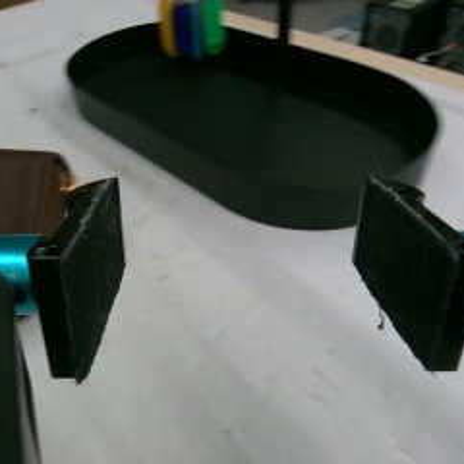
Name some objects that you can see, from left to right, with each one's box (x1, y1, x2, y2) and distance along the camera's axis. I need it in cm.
1. black oval tray: [68, 23, 439, 230]; 29.5 cm
2. colorful plastic clip: [174, 0, 193, 58]; 35.6 cm
3. colorful plastic clip: [189, 0, 205, 60]; 36.4 cm

